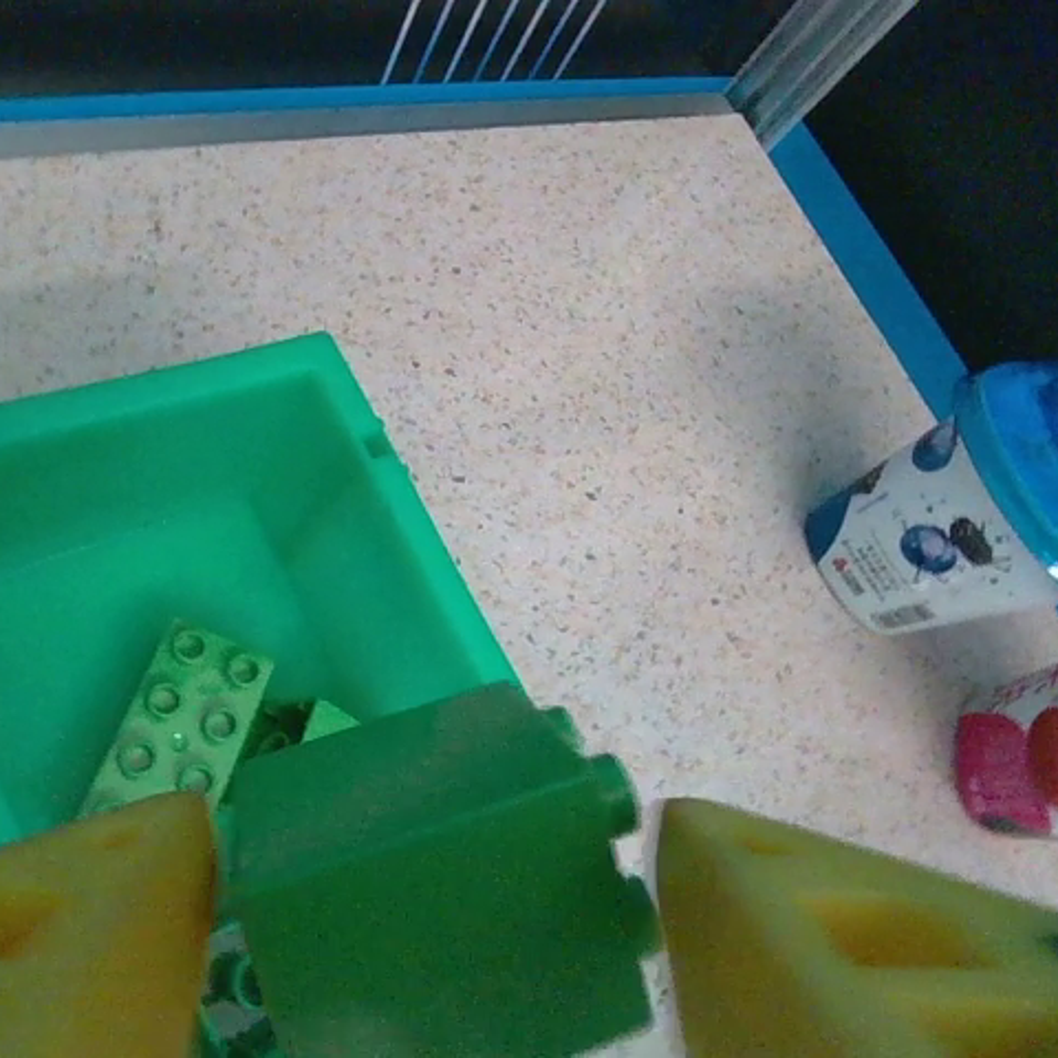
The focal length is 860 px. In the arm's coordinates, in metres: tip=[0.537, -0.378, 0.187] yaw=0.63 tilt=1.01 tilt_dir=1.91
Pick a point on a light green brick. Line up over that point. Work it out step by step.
Light green brick: pixel (184, 717)
Spot straight below the gripper: (432, 843)
Offset right in the image ~ -0.009 m
Offset up in the image ~ 0.046 m
Image right, in the arm's axes = (cos(yaw), sin(yaw)) = (cos(0.63), sin(0.63)) = (0.808, 0.589)
Image up, in the arm's axes = (-sin(yaw), cos(yaw)) = (-0.589, 0.808)
Move = offset right * image right + offset up * image up = -0.009 * (0.808, 0.589) + 0.046 * (-0.589, 0.808) = (-0.034, 0.032) m
Target = tip + move = (0.537, -0.378) + (-0.034, 0.032) = (0.503, -0.346) m
Length of the move = sqrt((-0.034)**2 + 0.032**2) = 0.047 m
Lined up before the move (within 0.02 m)? 0.047 >= 0.02, so no
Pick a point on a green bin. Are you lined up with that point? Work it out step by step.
Green bin: pixel (91, 408)
Spot straight below the gripper: (432, 843)
Offset right in the image ~ -0.045 m
Offset up in the image ~ 0.097 m
Image right, in the arm's axes = (cos(yaw), sin(yaw)) = (cos(0.63), sin(0.63)) = (0.808, 0.589)
Image up, in the arm's axes = (-sin(yaw), cos(yaw)) = (-0.589, 0.808)
Move = offset right * image right + offset up * image up = -0.045 * (0.808, 0.589) + 0.097 * (-0.589, 0.808) = (-0.093, 0.052) m
Target = tip + move = (0.537, -0.378) + (-0.093, 0.052) = (0.444, -0.326) m
Length of the move = sqrt((-0.093)**2 + 0.052**2) = 0.107 m
Lined up (within 0.02 m)? 0.107 >= 0.02, so no
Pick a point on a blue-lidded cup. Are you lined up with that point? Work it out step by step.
Blue-lidded cup: pixel (929, 530)
Spot straight below the gripper: (432, 843)
Offset right in the image ~ 0.251 m
Offset up in the image ~ 0.137 m
Image right, in the arm's axes = (cos(yaw), sin(yaw)) = (cos(0.63), sin(0.63)) = (0.808, 0.589)
Image up, in the arm's axes = (-sin(yaw), cos(yaw)) = (-0.589, 0.808)
Move = offset right * image right + offset up * image up = 0.251 * (0.808, 0.589) + 0.137 * (-0.589, 0.808) = (0.122, 0.259) m
Target = tip + move = (0.537, -0.378) + (0.122, 0.259) = (0.659, -0.119) m
Length of the move = sqrt(0.122**2 + 0.259**2) = 0.286 m
Lined up (within 0.02 m)? 0.286 >= 0.02, so no
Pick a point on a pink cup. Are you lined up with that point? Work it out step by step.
Pink cup: pixel (1039, 750)
Spot straight below the gripper: (432, 843)
Offset right in the image ~ 0.311 m
Offset up in the image ~ 0.063 m
Image right, in the arm's axes = (cos(yaw), sin(yaw)) = (cos(0.63), sin(0.63)) = (0.808, 0.589)
Image up, in the arm's axes = (-sin(yaw), cos(yaw)) = (-0.589, 0.808)
Move = offset right * image right + offset up * image up = 0.311 * (0.808, 0.589) + 0.063 * (-0.589, 0.808) = (0.214, 0.234) m
Target = tip + move = (0.537, -0.378) + (0.214, 0.234) = (0.751, -0.144) m
Length of the move = sqrt(0.214**2 + 0.234**2) = 0.317 m
Lined up (within 0.02 m)? 0.317 >= 0.02, so no
